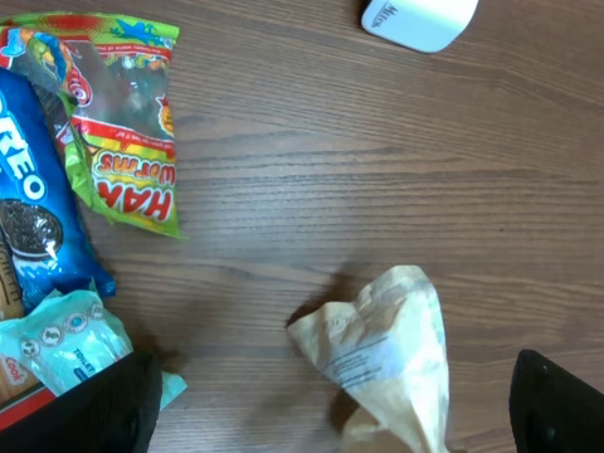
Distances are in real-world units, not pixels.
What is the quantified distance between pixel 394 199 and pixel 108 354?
0.888 feet

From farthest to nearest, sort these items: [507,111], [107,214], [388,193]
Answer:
1. [507,111]
2. [388,193]
3. [107,214]

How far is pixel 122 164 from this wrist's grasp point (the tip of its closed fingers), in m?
0.238

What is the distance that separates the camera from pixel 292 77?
36.9cm

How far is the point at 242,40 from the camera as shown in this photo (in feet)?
1.173

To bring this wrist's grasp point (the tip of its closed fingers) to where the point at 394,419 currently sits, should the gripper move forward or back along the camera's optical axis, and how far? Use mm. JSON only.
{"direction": "forward", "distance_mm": 176}

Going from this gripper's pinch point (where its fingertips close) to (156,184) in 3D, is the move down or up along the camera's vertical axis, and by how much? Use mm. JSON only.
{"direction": "up", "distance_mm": 65}

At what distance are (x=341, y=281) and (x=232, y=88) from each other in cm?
19.6

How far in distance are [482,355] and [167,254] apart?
33.0cm

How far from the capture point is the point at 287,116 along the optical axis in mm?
368

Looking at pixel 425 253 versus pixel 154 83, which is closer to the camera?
pixel 154 83

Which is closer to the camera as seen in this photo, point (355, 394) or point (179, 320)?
point (355, 394)

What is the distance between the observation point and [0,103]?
0.284m

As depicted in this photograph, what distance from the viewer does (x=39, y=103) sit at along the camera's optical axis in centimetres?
30.8

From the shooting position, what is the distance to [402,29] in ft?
1.209

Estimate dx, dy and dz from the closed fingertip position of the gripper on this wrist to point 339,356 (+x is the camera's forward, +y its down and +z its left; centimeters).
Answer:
(20.3, 6.2, -2.2)

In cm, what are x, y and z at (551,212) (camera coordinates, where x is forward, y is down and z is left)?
(44.2, -1.6, -28.3)

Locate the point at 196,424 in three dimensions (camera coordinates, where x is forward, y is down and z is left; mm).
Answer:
(348, 167, 88)

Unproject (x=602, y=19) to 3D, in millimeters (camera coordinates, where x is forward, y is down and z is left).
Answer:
(461, -248, -359)

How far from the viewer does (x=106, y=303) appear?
0.331 meters

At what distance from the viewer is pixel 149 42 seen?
0.318 m

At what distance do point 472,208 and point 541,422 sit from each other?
0.365 m

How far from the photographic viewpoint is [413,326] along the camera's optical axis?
10.67 inches

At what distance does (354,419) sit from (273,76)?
0.321 metres

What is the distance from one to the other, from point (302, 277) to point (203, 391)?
12.7 cm

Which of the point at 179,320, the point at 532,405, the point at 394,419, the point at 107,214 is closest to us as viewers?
the point at 532,405

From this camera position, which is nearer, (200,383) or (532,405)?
(532,405)
